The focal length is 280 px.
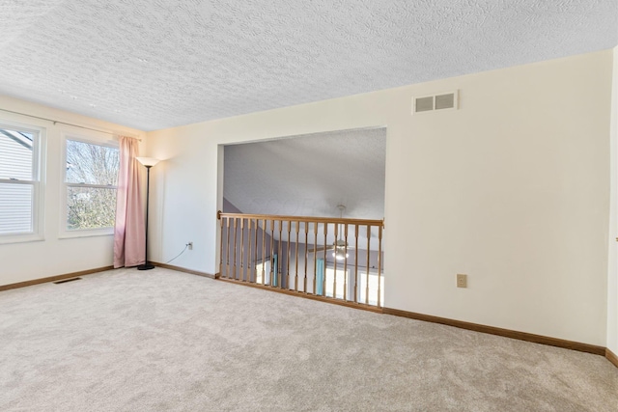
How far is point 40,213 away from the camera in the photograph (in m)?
3.35

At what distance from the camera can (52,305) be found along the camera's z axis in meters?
2.65

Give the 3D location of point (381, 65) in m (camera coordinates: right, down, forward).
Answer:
(0.58, -1.11, 2.18)

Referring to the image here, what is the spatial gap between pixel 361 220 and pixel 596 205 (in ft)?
5.73

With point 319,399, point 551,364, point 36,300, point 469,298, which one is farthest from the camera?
point 36,300

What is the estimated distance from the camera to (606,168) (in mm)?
1924

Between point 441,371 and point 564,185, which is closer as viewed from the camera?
point 441,371

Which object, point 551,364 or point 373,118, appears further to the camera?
point 373,118

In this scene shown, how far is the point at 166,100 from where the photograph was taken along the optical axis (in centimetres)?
300

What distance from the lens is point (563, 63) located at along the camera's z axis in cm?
203

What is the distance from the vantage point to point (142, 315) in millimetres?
2457

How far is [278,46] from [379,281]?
2319 millimetres

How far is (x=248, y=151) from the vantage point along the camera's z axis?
15.1 feet

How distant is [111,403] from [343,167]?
11.7ft

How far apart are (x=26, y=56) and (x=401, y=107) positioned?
3.07m

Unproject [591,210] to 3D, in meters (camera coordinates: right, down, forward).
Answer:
(2.01, 0.03, 1.96)

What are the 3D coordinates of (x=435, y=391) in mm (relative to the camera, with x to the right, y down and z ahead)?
(701, 1023, 1521)

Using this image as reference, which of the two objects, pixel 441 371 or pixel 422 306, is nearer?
pixel 441 371

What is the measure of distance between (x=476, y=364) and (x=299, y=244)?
5688 mm

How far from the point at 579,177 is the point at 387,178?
1.37 meters

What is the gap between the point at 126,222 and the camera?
4.04 m

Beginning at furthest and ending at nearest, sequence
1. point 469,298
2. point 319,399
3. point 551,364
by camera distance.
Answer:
point 469,298 > point 551,364 > point 319,399

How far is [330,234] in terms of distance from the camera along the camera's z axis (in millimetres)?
6523
